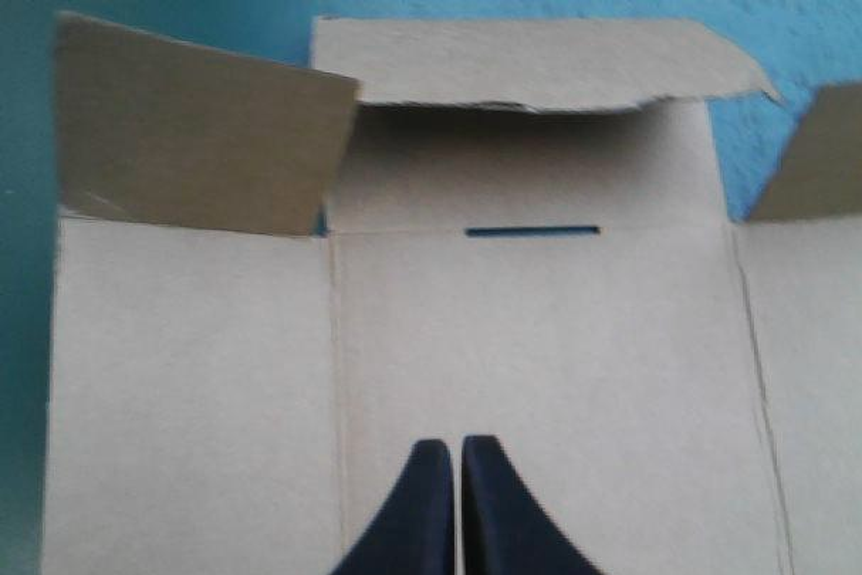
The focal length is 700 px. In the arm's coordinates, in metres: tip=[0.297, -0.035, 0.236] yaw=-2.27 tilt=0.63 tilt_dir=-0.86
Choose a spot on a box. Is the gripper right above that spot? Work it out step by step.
Box: at (250, 379)
Going straight down, the gripper lands at: (409, 491)
Offset right in the image ≈ -0.064 m
Offset up in the image ≈ 0.047 m
Image right, in the arm's axes = (cos(yaw), sin(yaw)) = (cos(-2.27), sin(-2.27)) = (-0.644, -0.765)
Image up, in the arm's axes = (-sin(yaw), cos(yaw)) = (0.765, -0.644)
Move = offset right · image right + offset up · image up = -0.064 · (-0.644, -0.765) + 0.047 · (0.765, -0.644) = (0.077, 0.019) m
New position = tip + move = (0.297, -0.035) + (0.077, 0.019) = (0.374, -0.016) m
Length of the move = √(0.077² + 0.019²) = 0.079 m
Lined up (within 0.02 m)? 0.079 ≥ 0.02, so no
